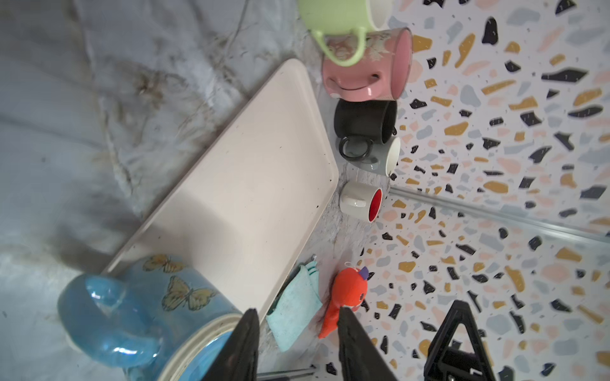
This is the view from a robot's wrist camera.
Question: What distance lies between the handle at <115, 347> and the tips of the gripper? In millimeters, please. No need to be exact. Answer in JSON.
Answer: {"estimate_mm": 123}

Question: What left-right and up-down translation of the end effector aligns it with the light green mug at <331, 17>, leaving depth alone? In millimeters, please. No need to be exact. Answer in JSON. Positive means right and up.
Answer: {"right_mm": 41, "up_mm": 157}

Question: For the fingertips, which is closer: the pink mug at <376, 78> or the butterfly mug at <151, 320>? Answer in JSON.
Answer: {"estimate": "butterfly mug"}

Question: Going 100 millimeters along the direction the fingers point: short of the light green mug at <331, 17> still? Answer in JSON.
Answer: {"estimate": true}

